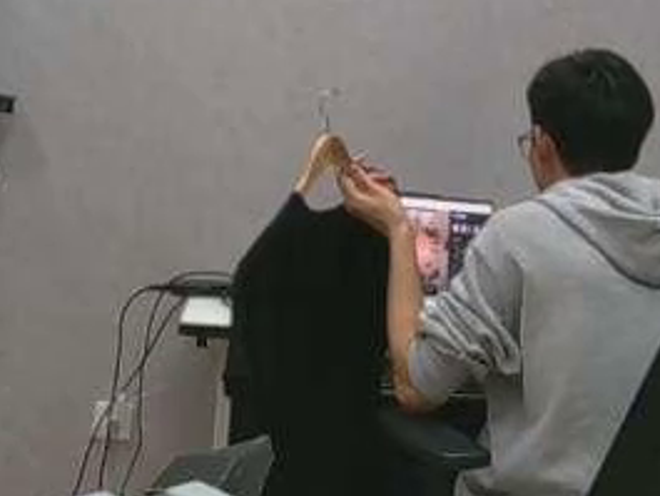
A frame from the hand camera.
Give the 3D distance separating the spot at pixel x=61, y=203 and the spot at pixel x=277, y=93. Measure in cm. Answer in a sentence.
As the crow flies, the spot at pixel x=61, y=203 to the spot at pixel x=277, y=93 is 55.5 centimeters.
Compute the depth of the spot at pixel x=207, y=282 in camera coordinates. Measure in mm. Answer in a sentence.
Along the camera's viewing axis, the spot at pixel x=207, y=282 is 2130 millimeters out.
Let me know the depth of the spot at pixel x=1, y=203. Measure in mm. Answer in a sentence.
The depth of the spot at pixel x=1, y=203 is 2319 millimeters.
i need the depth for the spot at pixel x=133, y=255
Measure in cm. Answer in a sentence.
The spot at pixel x=133, y=255 sits 235.2 centimeters from the camera.
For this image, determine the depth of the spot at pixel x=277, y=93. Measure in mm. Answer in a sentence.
The distance between the lens and the spot at pixel x=277, y=93 is 2326 millimeters.
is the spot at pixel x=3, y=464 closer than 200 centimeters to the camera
no
